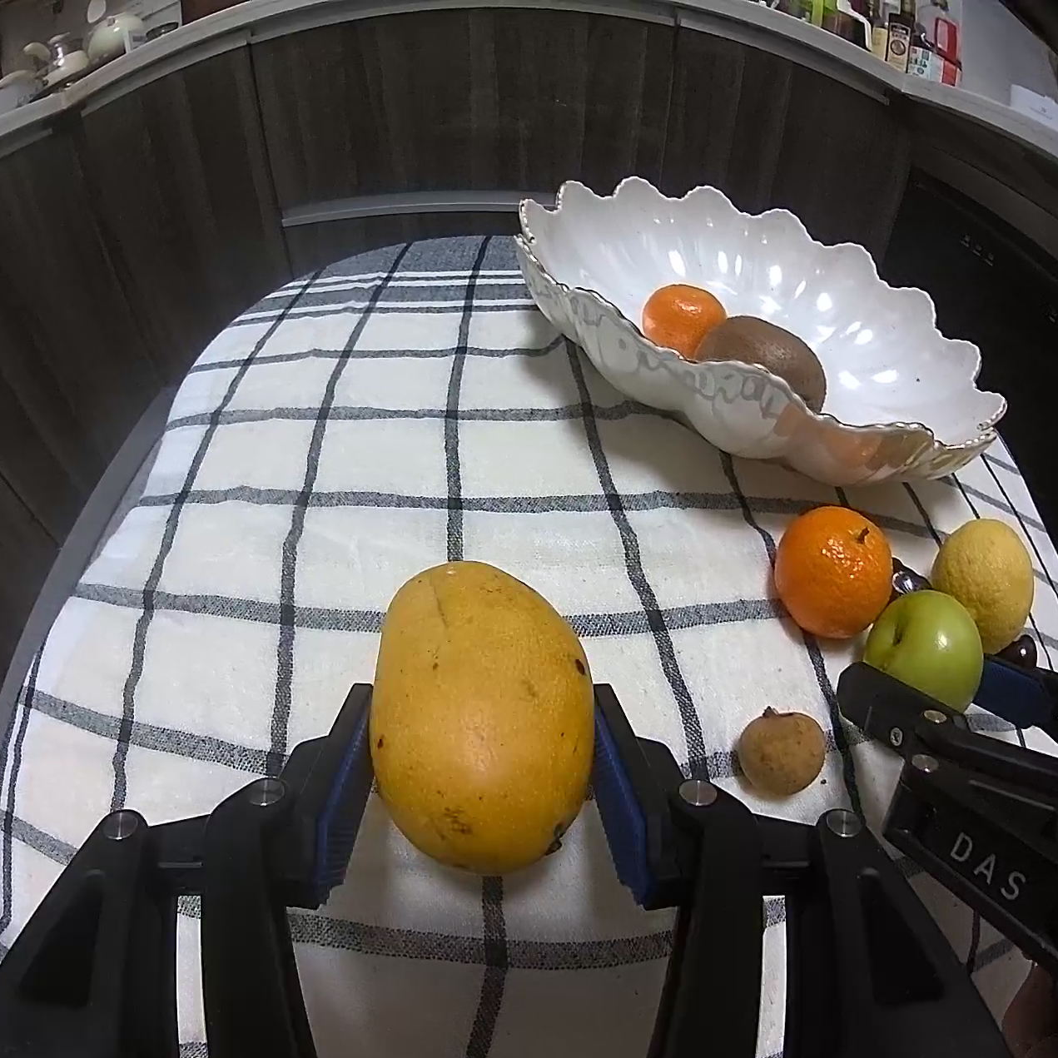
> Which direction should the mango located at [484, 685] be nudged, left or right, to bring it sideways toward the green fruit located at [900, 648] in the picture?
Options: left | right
right
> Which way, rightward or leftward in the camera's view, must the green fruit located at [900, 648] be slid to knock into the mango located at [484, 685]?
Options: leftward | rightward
leftward
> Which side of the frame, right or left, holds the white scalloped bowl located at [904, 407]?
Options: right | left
right
